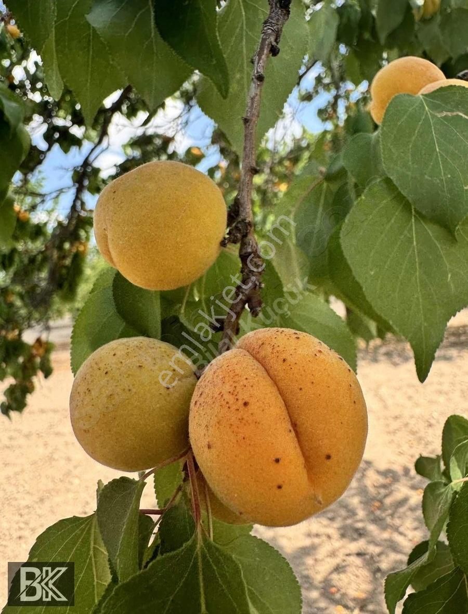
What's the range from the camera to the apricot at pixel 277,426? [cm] 21.2
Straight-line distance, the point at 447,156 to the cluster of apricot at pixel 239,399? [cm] 10.6
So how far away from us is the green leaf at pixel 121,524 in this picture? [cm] 23.5
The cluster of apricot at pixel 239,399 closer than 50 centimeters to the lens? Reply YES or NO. YES
